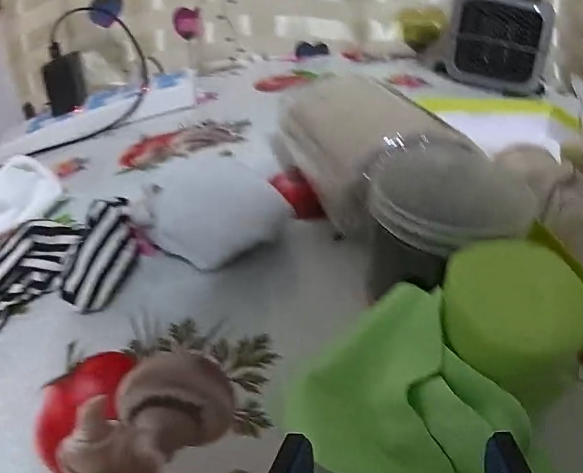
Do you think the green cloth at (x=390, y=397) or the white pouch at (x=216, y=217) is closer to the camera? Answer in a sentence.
For the green cloth at (x=390, y=397) versus the white pouch at (x=216, y=217), closer to the camera is the green cloth.
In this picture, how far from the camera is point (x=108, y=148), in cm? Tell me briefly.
Point (x=108, y=148) has a depth from the camera of 38.2cm.
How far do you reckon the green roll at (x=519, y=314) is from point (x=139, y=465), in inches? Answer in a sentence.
A string stretched from the green roll at (x=519, y=314) to point (x=139, y=465) would measure 5.8in.
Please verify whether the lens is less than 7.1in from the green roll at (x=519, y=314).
yes
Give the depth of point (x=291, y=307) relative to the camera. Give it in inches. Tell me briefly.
The range from the camera to point (x=291, y=307) is 7.8in.
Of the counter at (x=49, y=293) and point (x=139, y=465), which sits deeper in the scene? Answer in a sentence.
When the counter at (x=49, y=293) and point (x=139, y=465) are compared by camera distance, the farther is the counter at (x=49, y=293).
